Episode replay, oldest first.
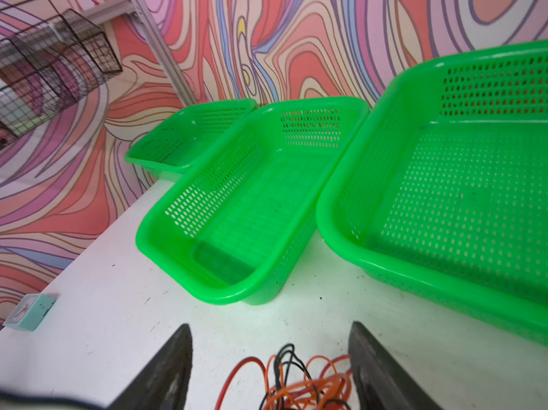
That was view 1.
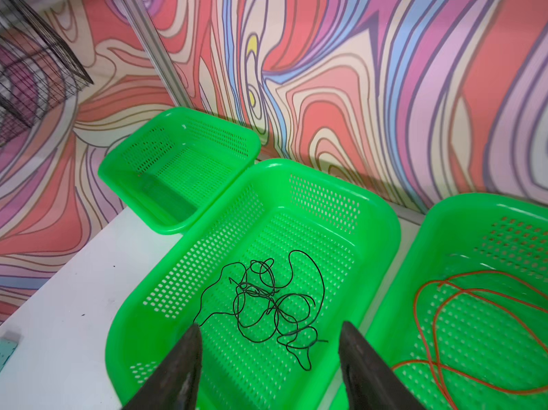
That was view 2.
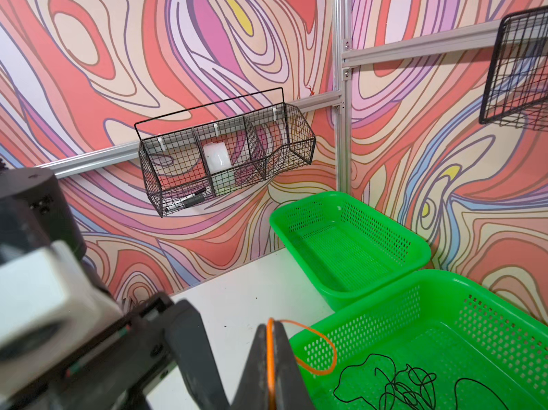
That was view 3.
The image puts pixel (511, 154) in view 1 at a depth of 321 mm.
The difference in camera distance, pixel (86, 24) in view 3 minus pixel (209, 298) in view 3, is -183 mm.
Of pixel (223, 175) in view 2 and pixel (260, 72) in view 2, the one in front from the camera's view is pixel (260, 72) in view 2.
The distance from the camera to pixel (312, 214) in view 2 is 427 mm.
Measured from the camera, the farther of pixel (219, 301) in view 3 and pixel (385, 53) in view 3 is pixel (219, 301) in view 3.
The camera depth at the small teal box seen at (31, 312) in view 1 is 431 mm.
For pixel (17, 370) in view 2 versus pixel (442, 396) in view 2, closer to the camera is pixel (442, 396) in view 2.
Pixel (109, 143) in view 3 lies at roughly 500 mm from the camera.
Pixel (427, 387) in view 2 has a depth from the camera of 277 mm.
